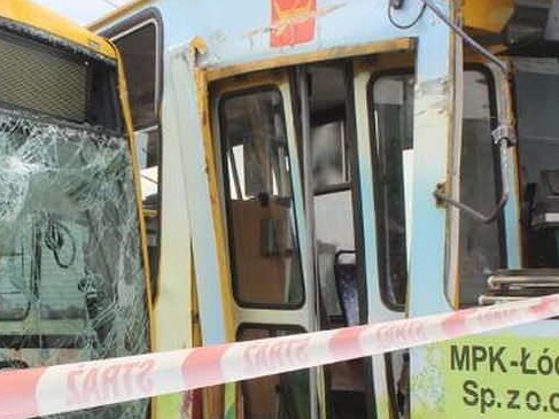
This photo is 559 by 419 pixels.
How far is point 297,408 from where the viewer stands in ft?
18.0

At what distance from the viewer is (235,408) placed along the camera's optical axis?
5525 mm

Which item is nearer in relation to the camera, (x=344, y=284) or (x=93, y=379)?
(x=93, y=379)

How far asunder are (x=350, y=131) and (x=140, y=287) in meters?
1.15

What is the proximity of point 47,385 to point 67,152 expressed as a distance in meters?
1.77

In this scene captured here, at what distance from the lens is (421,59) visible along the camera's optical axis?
193 inches

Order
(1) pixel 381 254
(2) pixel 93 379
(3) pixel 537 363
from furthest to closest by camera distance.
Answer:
1. (1) pixel 381 254
2. (3) pixel 537 363
3. (2) pixel 93 379

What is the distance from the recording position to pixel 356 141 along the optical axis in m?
5.22

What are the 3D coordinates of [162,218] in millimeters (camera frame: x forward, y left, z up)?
(5819, 558, -43)

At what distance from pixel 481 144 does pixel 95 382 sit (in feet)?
6.91

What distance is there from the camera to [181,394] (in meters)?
5.59

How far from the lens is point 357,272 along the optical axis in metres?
5.22

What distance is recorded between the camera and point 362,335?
159 inches

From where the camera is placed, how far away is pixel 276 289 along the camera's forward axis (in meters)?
5.52

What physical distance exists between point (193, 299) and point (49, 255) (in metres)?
0.92

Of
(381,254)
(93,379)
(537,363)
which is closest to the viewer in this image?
(93,379)

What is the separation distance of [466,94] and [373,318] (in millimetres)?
970

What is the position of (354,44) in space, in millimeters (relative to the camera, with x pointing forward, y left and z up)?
(5116, -297, 670)

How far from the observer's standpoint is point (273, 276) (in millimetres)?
5530

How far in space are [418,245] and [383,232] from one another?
1.04 ft

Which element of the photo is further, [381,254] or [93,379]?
[381,254]

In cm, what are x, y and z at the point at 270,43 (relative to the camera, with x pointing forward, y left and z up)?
(539, 5, 72)
